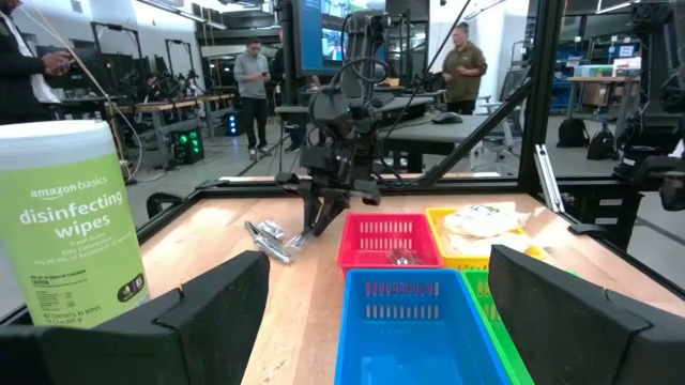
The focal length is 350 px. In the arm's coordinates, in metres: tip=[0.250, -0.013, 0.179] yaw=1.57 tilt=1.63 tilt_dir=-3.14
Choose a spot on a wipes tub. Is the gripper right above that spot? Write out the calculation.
Wipes tub: at (70, 219)
Going straight down, the gripper lands: below the picture
Offset right in the picture ≈ -0.272 m
Offset up in the picture ≈ 0.202 m
Picture right, in the arm's axes = (cos(yaw), sin(yaw)) = (cos(1.57), sin(1.57)) = (0.001, 1.000)
Picture up, in the arm's axes = (-sin(yaw), cos(yaw)) = (-1.000, 0.001)
Move = offset right * picture right + offset up * picture up = -0.272 * (0.001, 1.000) + 0.202 * (-1.000, 0.001) = (-0.202, -0.272) m
Target = tip + move = (0.250, -0.013) + (-0.202, -0.272) = (0.048, -0.285) m
Length of the move = sqrt((-0.202)^2 + (-0.272)^2) = 0.339 m
Lined up (within 0.02 m)? 0.339 >= 0.02, so no
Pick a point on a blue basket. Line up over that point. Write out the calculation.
Blue basket: at (408, 322)
Going straight down, the gripper lands: below the picture
Offset right in the picture ≈ 0.051 m
Offset up in the picture ≈ 0.230 m
Picture right, in the arm's axes = (cos(yaw), sin(yaw)) = (cos(1.57), sin(1.57)) = (0.001, 1.000)
Picture up, in the arm's axes = (-sin(yaw), cos(yaw)) = (-1.000, 0.001)
Move = offset right * picture right + offset up * picture up = 0.051 * (0.001, 1.000) + 0.230 * (-1.000, 0.001) = (-0.230, 0.051) m
Target = tip + move = (0.250, -0.013) + (-0.230, 0.051) = (0.020, 0.038) m
Length of the move = sqrt((-0.230)^2 + 0.051^2) = 0.236 m
Lined up before moving (within 0.02 m)? 0.236 >= 0.02, so no
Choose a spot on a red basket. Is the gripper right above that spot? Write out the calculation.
Red basket: at (389, 240)
Going straight down, the gripper lands: below the picture
Offset right in the picture ≈ 0.049 m
Offset up in the picture ≈ 0.401 m
Picture right, in the arm's axes = (cos(yaw), sin(yaw)) = (cos(1.57), sin(1.57)) = (0.001, 1.000)
Picture up, in the arm's axes = (-sin(yaw), cos(yaw)) = (-1.000, 0.001)
Move = offset right * picture right + offset up * picture up = 0.049 * (0.001, 1.000) + 0.401 * (-1.000, 0.001) = (-0.401, 0.049) m
Target = tip + move = (0.250, -0.013) + (-0.401, 0.049) = (-0.151, 0.036) m
Length of the move = sqrt((-0.401)^2 + 0.049^2) = 0.404 m
Lined up (within 0.02 m)? 0.404 >= 0.02, so no
